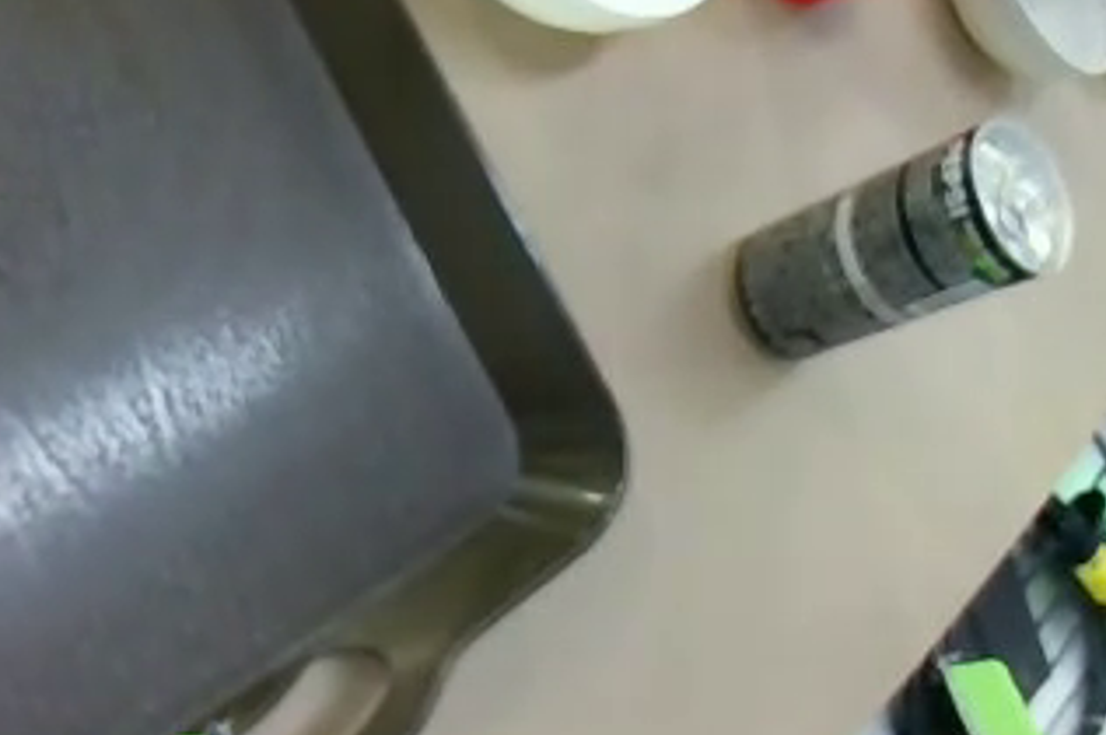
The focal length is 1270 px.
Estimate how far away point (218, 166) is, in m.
0.34
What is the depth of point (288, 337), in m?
0.34
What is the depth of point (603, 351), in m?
0.41
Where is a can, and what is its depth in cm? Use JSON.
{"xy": [971, 218], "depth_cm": 36.6}
